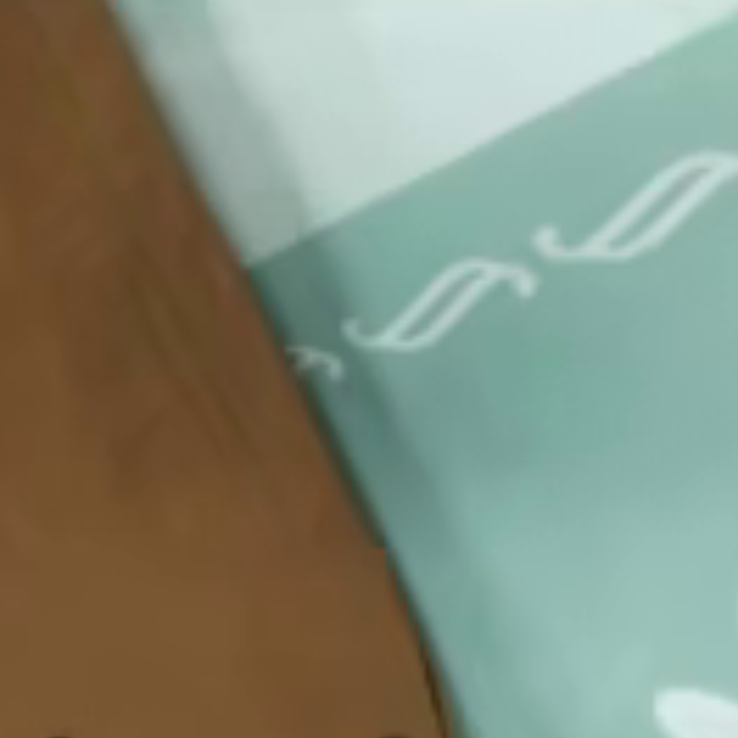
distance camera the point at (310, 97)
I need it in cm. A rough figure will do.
That's 22 centimeters.

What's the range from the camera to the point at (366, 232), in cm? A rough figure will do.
I'd say 22 centimeters.

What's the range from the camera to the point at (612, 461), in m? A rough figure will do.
Maybe 0.21 meters.

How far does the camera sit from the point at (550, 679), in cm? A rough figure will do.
It's roughly 22 centimeters from the lens.

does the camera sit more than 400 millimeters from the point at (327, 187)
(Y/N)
N

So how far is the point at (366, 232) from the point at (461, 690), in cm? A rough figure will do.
Roughly 8 centimeters in a straight line.

